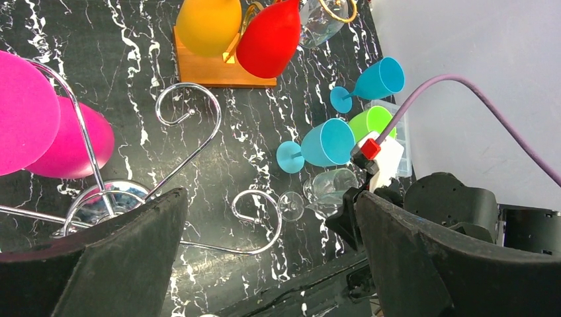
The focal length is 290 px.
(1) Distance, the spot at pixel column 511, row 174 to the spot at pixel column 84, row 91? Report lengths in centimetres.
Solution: 92.2
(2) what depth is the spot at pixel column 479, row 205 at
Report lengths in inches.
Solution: 9.4
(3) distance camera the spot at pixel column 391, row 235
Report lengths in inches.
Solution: 4.2
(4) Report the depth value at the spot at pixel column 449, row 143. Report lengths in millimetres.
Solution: 787
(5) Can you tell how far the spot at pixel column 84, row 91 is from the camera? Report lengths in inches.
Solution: 19.1
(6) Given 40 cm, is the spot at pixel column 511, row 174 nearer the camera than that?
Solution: no
